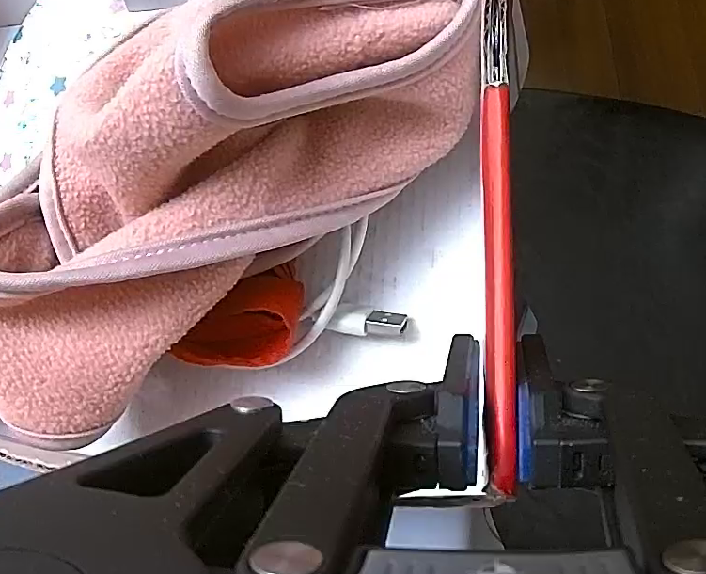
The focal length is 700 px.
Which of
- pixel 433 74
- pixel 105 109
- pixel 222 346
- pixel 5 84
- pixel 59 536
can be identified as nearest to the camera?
pixel 59 536

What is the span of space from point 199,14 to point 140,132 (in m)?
0.033

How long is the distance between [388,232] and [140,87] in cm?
10.9

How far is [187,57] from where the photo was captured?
0.163m

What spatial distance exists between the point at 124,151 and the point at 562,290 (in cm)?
44.3

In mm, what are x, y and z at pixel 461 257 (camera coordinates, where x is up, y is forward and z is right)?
(10, 242, 37)

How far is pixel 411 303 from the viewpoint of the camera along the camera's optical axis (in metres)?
0.240

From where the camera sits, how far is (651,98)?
1.012m

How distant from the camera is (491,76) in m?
0.161

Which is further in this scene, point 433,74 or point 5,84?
point 5,84

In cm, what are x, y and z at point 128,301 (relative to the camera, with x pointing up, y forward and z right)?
(-0.6, 19.7, -6.5)

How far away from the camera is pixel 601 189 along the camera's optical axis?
1.894ft

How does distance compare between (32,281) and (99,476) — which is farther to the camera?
(32,281)

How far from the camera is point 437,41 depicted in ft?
0.634

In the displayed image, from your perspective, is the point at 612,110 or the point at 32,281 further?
the point at 612,110

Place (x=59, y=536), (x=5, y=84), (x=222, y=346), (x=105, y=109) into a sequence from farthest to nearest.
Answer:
(x=5, y=84) > (x=222, y=346) > (x=105, y=109) > (x=59, y=536)

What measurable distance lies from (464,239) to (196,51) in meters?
0.120

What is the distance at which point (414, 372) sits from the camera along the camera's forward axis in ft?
0.763

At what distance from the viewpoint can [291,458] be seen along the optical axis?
0.275 ft

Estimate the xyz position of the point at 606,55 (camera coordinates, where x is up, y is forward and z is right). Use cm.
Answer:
(37.7, 105.2, 41.0)

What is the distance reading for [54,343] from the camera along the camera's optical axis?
0.193 metres

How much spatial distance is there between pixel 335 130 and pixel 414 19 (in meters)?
0.040

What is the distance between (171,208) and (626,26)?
1.092m
